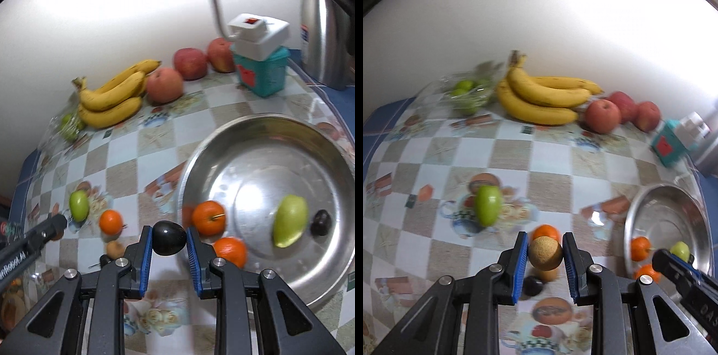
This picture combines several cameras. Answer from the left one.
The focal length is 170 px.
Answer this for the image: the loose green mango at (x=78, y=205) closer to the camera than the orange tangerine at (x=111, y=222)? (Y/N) N
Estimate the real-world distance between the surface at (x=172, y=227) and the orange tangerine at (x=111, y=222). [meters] I'd say 0.127 meters.
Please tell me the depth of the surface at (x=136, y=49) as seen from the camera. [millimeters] It's roughly 309 millimeters from the lens.
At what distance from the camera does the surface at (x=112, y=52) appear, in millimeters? That's 306 millimeters.
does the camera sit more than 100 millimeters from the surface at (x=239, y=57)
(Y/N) Y
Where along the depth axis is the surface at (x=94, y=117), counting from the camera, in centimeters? 32.6 centimeters from the camera.
